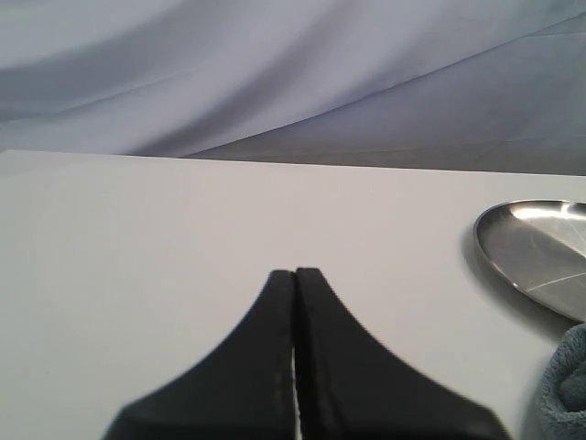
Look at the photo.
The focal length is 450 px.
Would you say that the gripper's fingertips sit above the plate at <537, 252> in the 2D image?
no

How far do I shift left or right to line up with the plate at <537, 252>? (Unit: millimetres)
right 257 mm

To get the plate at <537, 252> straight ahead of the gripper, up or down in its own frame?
down

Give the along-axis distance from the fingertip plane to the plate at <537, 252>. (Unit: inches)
13 in

